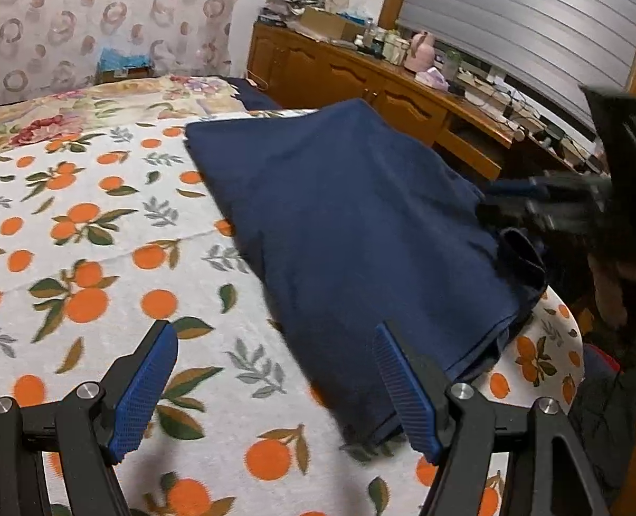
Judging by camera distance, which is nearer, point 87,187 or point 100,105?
point 87,187

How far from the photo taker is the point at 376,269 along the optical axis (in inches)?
8.23

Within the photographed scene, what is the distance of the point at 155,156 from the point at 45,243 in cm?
13.5

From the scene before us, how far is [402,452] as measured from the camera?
14.7cm

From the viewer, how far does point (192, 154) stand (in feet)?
0.901

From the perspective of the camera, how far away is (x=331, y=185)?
25.7 cm

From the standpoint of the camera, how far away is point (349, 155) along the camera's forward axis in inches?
11.35

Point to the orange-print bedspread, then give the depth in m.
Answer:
[72, 260], 0.161 m

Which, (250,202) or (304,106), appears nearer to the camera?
(250,202)

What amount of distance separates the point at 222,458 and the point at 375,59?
1731 mm

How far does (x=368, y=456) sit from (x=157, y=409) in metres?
0.105

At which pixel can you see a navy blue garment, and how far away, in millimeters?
(357, 228), 229 millimeters

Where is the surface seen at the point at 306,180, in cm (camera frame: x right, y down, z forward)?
(-0.8, -6.2, 25.6)

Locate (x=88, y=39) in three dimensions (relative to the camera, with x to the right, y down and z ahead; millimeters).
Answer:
(-1224, -1219, 1164)

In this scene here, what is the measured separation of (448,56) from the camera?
51.36 inches

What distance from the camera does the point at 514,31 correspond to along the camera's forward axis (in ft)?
3.638

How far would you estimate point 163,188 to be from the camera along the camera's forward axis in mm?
232

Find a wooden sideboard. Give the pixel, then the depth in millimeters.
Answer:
(389,86), 1274 millimeters

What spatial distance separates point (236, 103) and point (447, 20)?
128.1 centimetres
